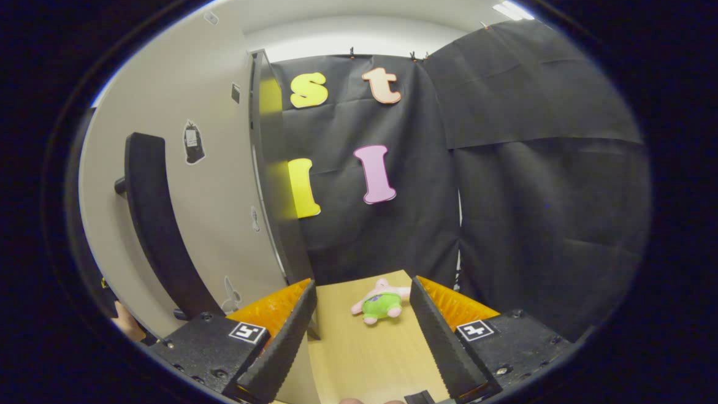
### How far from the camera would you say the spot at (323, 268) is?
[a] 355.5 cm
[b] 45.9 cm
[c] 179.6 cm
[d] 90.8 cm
d

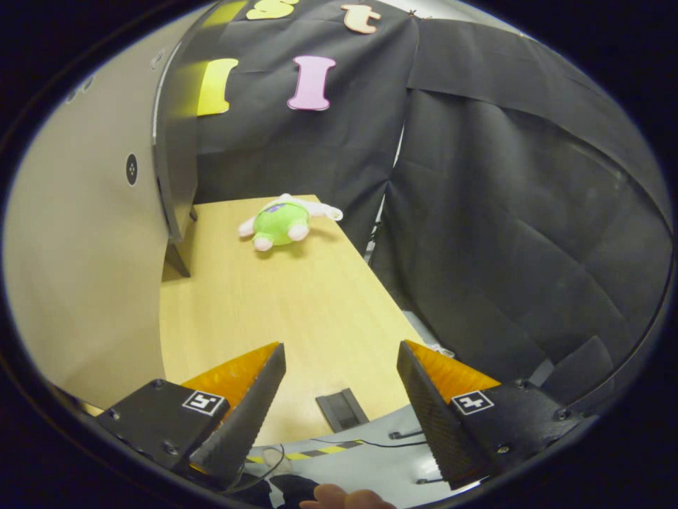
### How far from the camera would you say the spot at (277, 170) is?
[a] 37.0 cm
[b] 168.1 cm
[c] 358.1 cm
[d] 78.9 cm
d

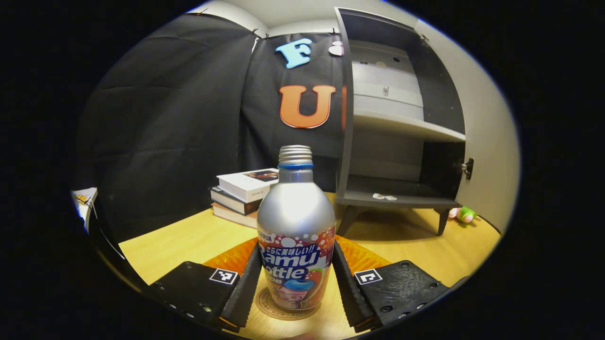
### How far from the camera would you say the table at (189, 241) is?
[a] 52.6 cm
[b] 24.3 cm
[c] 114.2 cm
b

